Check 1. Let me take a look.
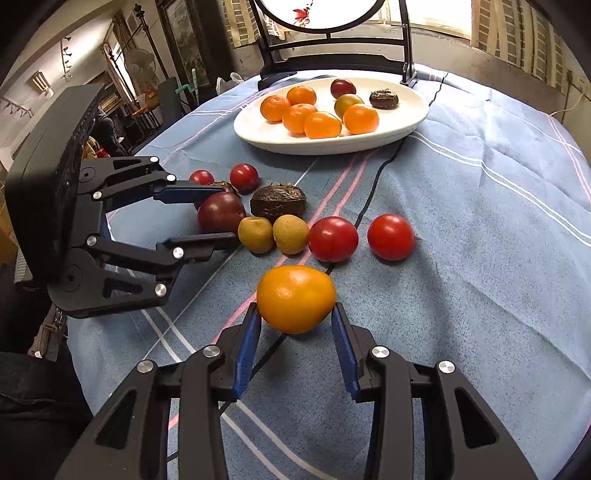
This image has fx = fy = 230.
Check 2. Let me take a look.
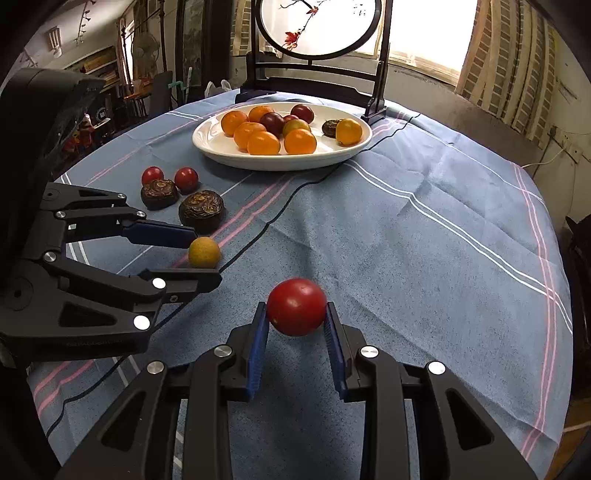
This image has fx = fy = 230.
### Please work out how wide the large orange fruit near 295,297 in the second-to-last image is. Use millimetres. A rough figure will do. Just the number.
40

